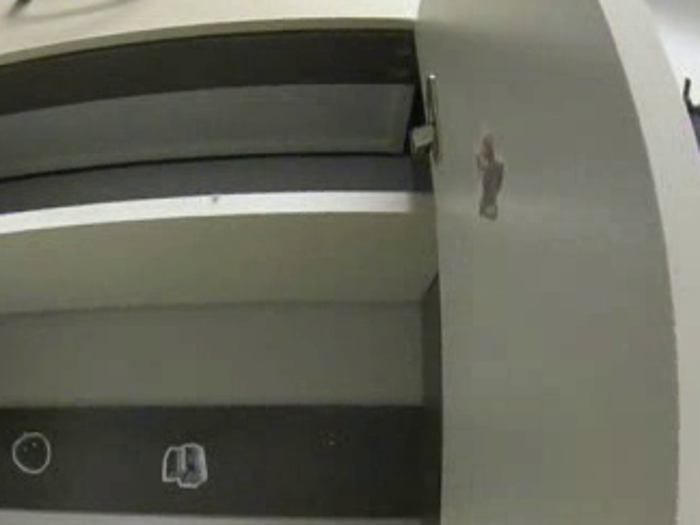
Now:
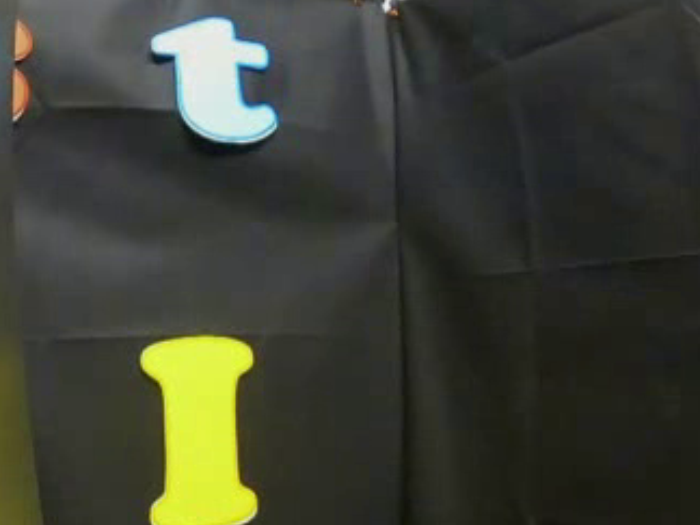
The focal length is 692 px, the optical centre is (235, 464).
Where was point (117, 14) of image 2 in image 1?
hidden
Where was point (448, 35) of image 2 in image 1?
out of view
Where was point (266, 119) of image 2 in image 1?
hidden
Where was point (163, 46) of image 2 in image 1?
hidden
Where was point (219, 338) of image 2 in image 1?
hidden
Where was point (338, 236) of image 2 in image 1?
hidden
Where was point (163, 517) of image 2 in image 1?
out of view
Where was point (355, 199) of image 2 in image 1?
out of view
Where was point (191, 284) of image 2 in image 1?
hidden
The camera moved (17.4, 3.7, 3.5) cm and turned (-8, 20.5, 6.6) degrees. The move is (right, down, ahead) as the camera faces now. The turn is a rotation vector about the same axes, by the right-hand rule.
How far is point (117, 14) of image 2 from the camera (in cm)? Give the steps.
In image 1: hidden, so can't triangulate
Estimated depth ≈ 92.8 cm
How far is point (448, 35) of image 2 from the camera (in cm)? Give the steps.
In image 1: out of view, so can't triangulate
Estimated depth ≈ 90.8 cm
